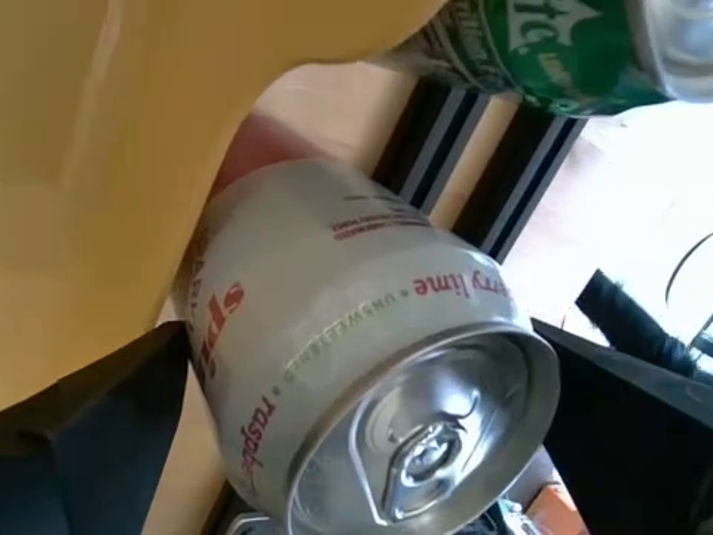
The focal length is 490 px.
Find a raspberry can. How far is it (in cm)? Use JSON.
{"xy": [376, 364], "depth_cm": 7.4}
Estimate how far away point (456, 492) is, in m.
0.102
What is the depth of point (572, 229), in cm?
24.2
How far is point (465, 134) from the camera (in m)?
0.183
